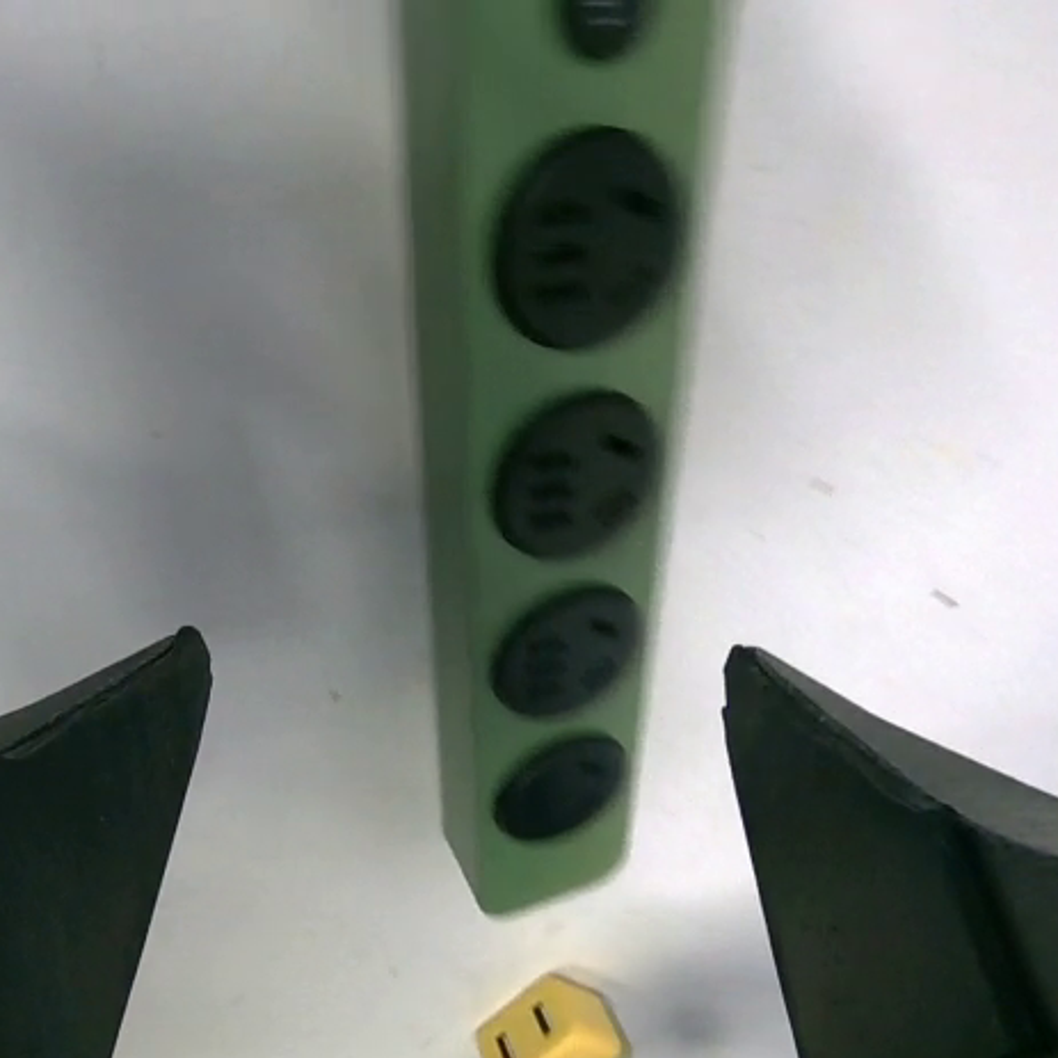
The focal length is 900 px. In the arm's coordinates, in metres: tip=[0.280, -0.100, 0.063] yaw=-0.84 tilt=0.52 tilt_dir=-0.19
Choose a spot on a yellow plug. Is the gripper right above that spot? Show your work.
Yellow plug: at (556, 1040)
Spot straight below the gripper: (361, 499)
Gap right in the image: about 0.046 m
Gap up in the image: about -0.216 m
Image right, in the arm's axes = (cos(yaw), sin(yaw)) = (cos(-0.84), sin(-0.84)) = (0.667, -0.745)
Image up, in the arm's axes = (-sin(yaw), cos(yaw)) = (0.745, 0.667)
Move = gap right * image right + gap up * image up = 0.046 * (0.667, -0.745) + (-0.216) * (0.745, 0.667) = (-0.130, -0.178) m
Goal = tip + move = (0.280, -0.100) + (-0.130, -0.178) = (0.150, -0.278) m
Distance to move = sqrt((-0.130)^2 + (-0.178)^2) = 0.220 m
Lined up (within 0.02 m)? 0.220 >= 0.02, so no
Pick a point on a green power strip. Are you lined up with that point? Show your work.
Green power strip: at (556, 113)
Spot straight below the gripper: (361, 499)
Gap right in the image: about 0.028 m
Gap up in the image: about 0.079 m
Image right, in the arm's axes = (cos(yaw), sin(yaw)) = (cos(-0.84), sin(-0.84)) = (0.667, -0.745)
Image up, in the arm's axes = (-sin(yaw), cos(yaw)) = (0.745, 0.667)
Move = gap right * image right + gap up * image up = 0.028 * (0.667, -0.745) + 0.079 * (0.745, 0.667) = (0.078, 0.032) m
Goal = tip + move = (0.280, -0.100) + (0.078, 0.032) = (0.358, -0.068) m
Distance to move = sqrt(0.078^2 + 0.032^2) = 0.084 m
Lined up (within 0.02 m)? 0.084 >= 0.02, so no
